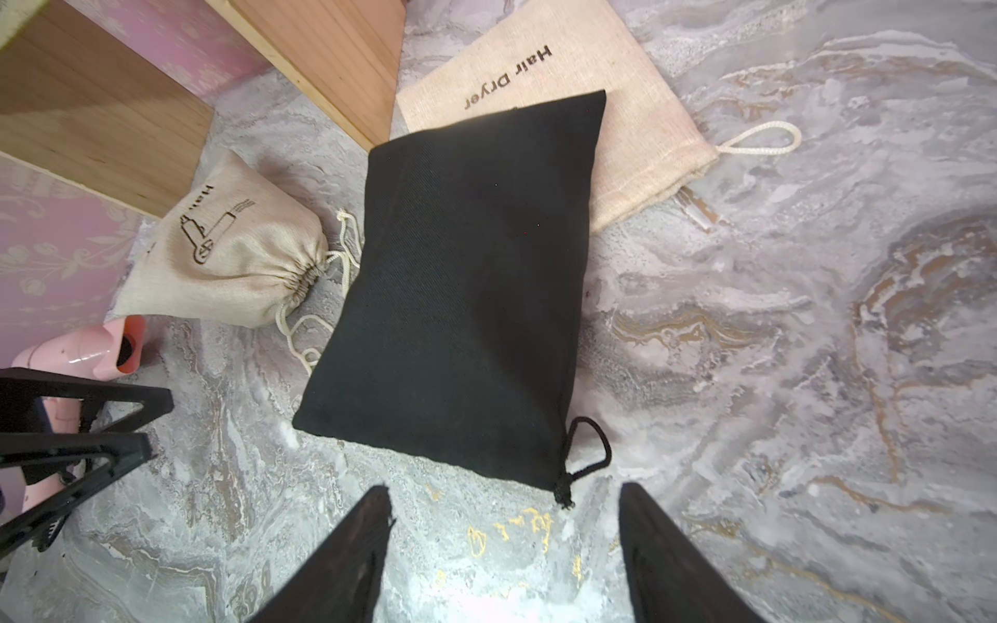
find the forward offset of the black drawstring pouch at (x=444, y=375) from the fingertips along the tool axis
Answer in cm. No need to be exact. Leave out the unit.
9
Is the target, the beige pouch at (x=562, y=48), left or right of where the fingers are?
right
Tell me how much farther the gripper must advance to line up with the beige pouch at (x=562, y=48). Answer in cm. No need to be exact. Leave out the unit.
31
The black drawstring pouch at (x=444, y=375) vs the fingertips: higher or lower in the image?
higher
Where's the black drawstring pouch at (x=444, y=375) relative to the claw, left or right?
left
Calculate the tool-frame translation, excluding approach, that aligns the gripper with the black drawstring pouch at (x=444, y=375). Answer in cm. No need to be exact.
3 to the left, 3 down
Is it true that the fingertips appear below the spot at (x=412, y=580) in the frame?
no
